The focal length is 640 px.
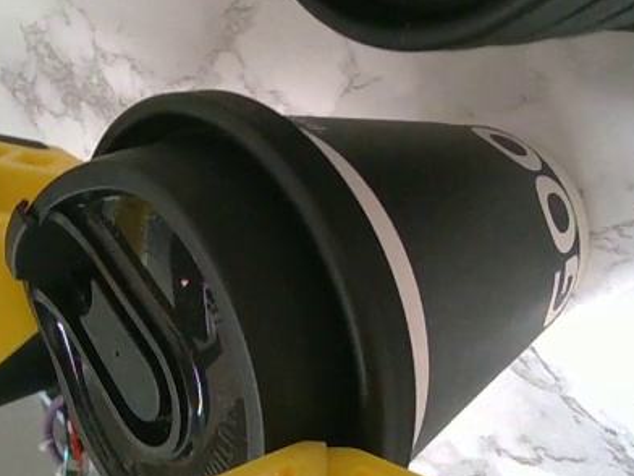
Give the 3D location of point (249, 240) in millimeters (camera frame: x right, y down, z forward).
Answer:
(-10, 0, 94)

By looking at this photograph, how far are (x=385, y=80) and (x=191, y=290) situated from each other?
0.127m

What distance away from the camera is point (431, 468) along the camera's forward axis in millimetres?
230

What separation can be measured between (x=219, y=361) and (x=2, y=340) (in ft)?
0.173

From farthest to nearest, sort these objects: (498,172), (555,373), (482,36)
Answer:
(555,373) > (498,172) > (482,36)

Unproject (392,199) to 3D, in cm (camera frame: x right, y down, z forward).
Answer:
(1.3, -0.6, 10.8)

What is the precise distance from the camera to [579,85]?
166mm

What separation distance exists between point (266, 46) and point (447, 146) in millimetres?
132

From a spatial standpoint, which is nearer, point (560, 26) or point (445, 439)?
point (560, 26)

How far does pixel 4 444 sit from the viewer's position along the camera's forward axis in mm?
615

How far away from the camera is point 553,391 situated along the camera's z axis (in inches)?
7.46

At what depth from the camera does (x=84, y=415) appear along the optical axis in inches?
5.38

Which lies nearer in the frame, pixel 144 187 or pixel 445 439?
pixel 144 187

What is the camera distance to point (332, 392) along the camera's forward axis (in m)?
0.094

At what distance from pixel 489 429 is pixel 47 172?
6.15 inches

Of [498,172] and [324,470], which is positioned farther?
[498,172]

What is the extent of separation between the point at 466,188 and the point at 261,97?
14.7 centimetres

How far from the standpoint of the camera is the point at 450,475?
224mm

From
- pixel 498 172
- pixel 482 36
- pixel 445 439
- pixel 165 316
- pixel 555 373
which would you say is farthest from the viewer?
pixel 445 439

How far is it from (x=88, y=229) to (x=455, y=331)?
0.067m

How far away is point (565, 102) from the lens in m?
0.170

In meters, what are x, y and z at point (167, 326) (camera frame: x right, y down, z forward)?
(-0.026, 0.015, 0.111)

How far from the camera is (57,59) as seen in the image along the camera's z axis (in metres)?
0.371
